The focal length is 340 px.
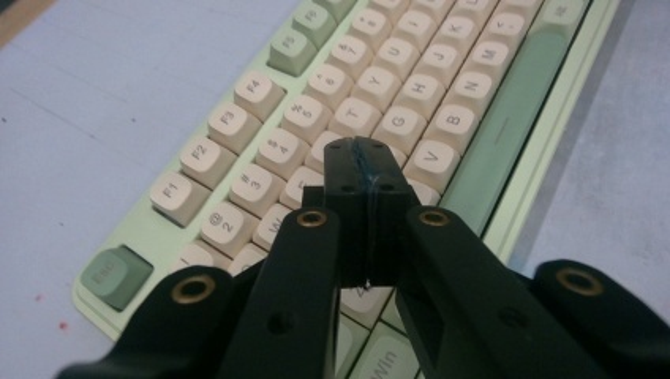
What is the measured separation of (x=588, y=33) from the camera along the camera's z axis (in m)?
0.152

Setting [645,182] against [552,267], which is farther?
[645,182]

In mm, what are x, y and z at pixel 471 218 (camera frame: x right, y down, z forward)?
(48, 10, 120)

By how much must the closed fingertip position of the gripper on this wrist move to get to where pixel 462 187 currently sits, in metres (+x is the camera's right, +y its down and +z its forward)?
(0.042, 0.004, 0.018)

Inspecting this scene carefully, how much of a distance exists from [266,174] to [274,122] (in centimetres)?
2.9

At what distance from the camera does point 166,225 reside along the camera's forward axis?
5.52 inches

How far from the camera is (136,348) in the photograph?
5.0 cm

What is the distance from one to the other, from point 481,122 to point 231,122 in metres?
0.104

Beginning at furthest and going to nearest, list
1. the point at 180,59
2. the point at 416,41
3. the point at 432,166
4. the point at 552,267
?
the point at 180,59
the point at 416,41
the point at 432,166
the point at 552,267

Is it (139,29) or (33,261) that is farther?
(139,29)

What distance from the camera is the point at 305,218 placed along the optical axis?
0.081 m

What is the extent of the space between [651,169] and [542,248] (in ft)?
0.192

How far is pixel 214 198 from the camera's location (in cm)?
14.1

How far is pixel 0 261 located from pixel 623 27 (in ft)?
1.147

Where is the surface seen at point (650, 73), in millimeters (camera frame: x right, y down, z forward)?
(148, -55, 161)

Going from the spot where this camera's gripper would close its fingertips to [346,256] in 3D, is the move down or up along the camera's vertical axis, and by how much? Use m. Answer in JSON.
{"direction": "down", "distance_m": 0.022}

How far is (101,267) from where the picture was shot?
0.412 ft

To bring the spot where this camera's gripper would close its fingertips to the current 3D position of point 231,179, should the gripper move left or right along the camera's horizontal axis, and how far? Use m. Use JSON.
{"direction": "left", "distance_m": 0.048}

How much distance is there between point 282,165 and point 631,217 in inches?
5.55

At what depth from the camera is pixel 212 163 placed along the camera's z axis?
14.0cm

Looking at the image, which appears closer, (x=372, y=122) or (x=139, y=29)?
(x=372, y=122)

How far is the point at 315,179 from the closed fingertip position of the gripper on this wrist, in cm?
3.0

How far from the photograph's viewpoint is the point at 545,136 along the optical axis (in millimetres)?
136

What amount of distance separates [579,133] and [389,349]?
13.0 centimetres

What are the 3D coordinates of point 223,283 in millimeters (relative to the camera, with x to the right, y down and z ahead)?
(-21, 17, 64)

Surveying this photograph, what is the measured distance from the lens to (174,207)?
13.4 cm

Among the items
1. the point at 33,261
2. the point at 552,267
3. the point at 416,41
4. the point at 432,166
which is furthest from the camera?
the point at 33,261
